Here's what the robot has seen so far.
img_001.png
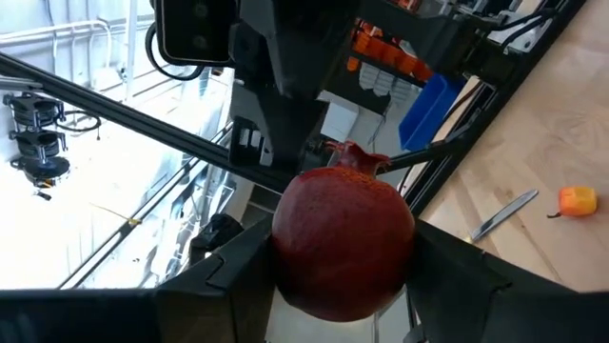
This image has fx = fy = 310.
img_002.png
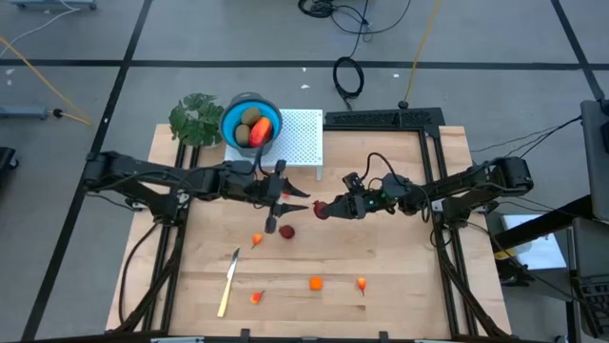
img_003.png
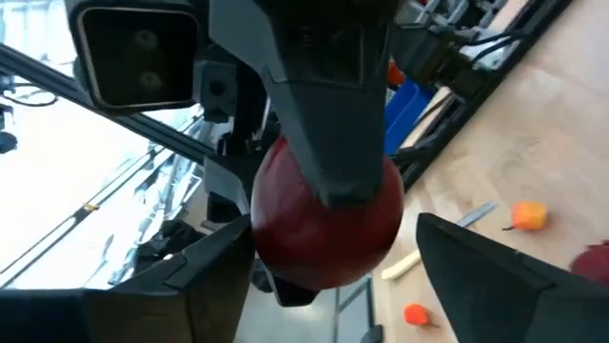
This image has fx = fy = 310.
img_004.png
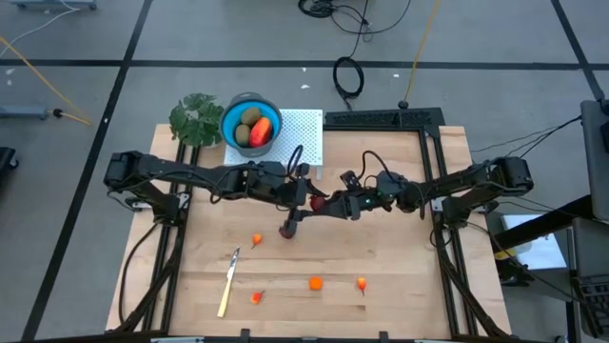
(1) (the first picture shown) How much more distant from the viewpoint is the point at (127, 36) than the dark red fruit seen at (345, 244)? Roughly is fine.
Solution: 292cm.
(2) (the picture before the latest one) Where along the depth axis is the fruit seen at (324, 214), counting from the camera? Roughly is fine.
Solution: Its depth is about 8cm.
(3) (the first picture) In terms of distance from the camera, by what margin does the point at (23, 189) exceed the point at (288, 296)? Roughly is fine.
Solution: The gap is 226cm.
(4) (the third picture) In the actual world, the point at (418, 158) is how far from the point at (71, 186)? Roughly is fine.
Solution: Around 374cm, point to point.
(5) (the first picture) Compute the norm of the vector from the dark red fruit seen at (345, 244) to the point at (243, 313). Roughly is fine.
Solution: The distance is about 3cm.
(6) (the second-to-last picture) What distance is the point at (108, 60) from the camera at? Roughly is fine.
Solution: The point at (108, 60) sits about 12cm away.
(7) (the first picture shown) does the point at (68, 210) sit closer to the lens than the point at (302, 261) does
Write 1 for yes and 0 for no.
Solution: 0
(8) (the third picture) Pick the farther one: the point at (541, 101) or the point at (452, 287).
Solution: My answer is the point at (541, 101).
